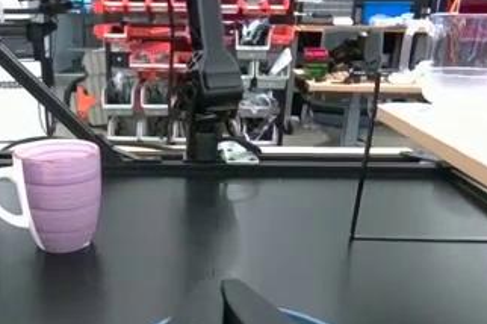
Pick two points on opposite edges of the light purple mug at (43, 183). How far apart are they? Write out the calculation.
Real size ~ 11.3 cm
Edge pixels: (43, 141), (43, 249)
Size in the image = 249 - 141 = 108 px
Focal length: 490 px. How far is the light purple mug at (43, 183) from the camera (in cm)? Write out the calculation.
Depth = focal length * real size / size in the image = 490 * 11.3 / 108 = 51.3 cm
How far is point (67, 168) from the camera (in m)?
0.478
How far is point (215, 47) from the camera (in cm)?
70.5
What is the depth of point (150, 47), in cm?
232.9
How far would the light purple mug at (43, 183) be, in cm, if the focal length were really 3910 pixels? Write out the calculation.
Depth = focal length * real size / size in the image = 3910 * 11.3 / 108 = 409.1 cm
